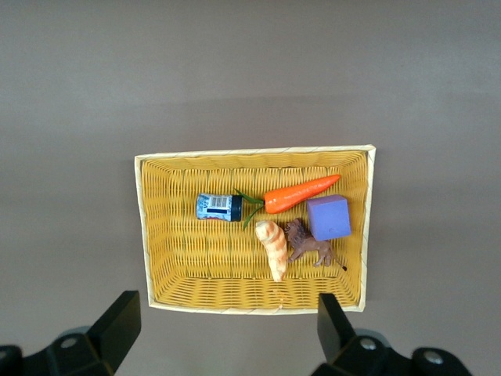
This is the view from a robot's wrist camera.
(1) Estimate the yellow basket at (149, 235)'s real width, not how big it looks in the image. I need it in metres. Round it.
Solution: About 0.38 metres, judging by the image.
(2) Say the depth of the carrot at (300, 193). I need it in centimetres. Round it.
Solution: It's about 53 centimetres away.
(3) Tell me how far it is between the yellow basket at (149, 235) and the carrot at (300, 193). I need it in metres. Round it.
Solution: Around 0.28 metres, point to point.
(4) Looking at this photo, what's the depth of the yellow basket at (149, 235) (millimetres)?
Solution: Roughly 530 millimetres.
